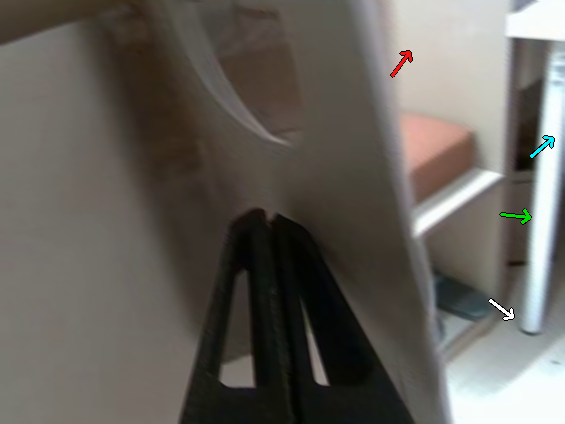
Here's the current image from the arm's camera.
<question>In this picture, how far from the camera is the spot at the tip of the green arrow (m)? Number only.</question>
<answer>1.41</answer>
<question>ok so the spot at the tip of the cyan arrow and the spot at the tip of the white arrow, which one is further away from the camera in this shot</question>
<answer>spot at the tip of the white arrow</answer>
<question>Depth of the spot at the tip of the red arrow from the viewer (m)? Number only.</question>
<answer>1.12</answer>
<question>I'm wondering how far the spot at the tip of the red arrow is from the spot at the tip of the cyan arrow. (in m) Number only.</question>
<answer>0.32</answer>
